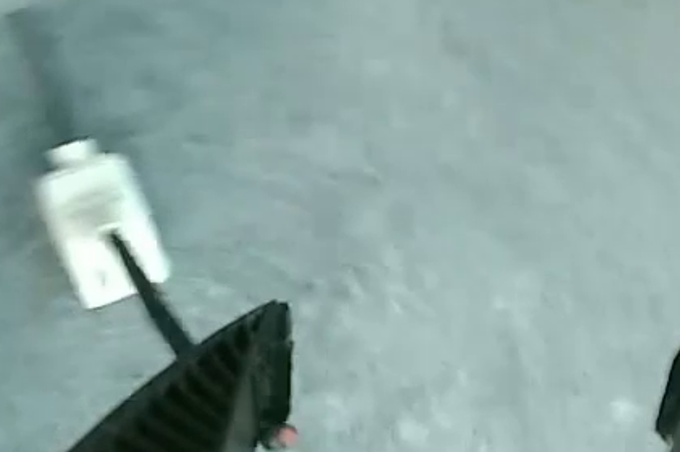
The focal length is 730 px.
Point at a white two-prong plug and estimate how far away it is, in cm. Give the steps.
Location: (91, 200)
Edges: (67, 145), (130, 295)
Size in pixels = √((130 − 67)² + (295 − 145)²) = 163 px
True size ≈ 5.8 cm
Distance = focal length × true size / size in pixels = 730 × 5.8 / 163 = 26.0 cm
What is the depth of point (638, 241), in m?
0.338
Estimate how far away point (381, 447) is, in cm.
30.5
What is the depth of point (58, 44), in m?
0.256
